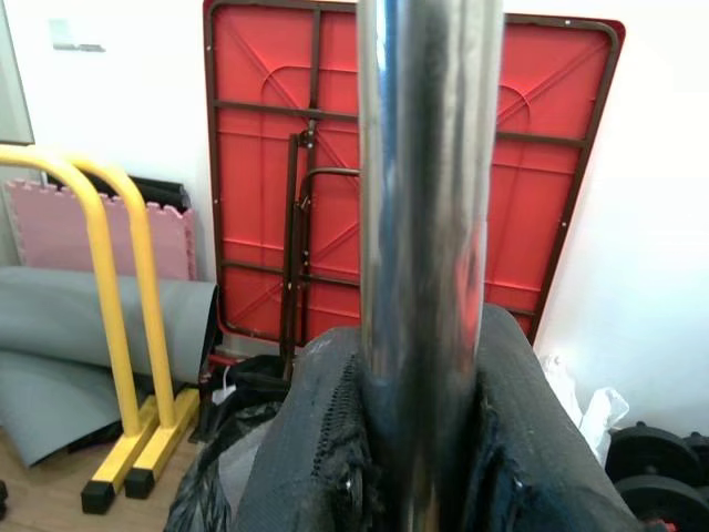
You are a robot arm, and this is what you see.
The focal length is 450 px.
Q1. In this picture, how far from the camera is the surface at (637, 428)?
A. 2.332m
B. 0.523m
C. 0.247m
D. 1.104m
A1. D

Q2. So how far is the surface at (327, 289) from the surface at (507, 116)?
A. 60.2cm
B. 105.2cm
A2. A

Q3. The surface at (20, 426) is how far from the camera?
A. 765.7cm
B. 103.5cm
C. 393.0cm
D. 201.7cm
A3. B

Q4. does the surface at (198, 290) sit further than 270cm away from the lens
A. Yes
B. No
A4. B

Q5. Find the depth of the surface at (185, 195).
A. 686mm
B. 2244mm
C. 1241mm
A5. C

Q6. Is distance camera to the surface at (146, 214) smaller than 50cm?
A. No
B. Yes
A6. A

